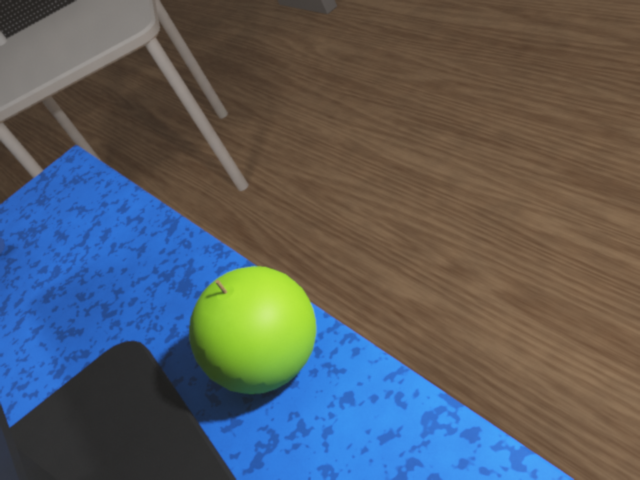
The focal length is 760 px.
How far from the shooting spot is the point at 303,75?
2139 millimetres

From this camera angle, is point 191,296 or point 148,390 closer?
point 148,390

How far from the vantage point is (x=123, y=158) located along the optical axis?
87.91 inches

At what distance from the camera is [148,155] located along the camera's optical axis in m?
2.183

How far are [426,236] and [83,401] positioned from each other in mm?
1036

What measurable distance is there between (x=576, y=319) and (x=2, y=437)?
99.3 centimetres

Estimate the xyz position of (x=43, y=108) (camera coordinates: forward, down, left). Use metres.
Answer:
(2.753, -0.474, 0.997)

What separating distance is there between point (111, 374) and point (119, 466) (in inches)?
3.21

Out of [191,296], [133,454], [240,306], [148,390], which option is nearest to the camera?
[240,306]

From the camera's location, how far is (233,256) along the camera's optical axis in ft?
1.942

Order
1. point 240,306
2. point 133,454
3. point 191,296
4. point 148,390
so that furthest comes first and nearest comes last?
1. point 191,296
2. point 148,390
3. point 133,454
4. point 240,306

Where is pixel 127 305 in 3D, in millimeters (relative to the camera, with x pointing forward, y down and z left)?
(604, 52, 152)

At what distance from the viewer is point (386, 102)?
187.4cm

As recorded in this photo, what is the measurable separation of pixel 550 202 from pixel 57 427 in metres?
1.101

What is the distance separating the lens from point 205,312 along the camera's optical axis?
448 mm

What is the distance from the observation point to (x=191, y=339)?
1.496 ft

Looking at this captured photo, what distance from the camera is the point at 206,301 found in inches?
17.86

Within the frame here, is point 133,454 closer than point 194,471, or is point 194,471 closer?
point 194,471

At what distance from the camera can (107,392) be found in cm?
52.7

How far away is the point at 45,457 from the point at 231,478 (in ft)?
0.496

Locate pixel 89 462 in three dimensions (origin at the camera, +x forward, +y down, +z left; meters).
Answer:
(0.488, 0.142, 0.147)

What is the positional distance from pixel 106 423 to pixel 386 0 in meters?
1.959

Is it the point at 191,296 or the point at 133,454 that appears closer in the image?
the point at 133,454
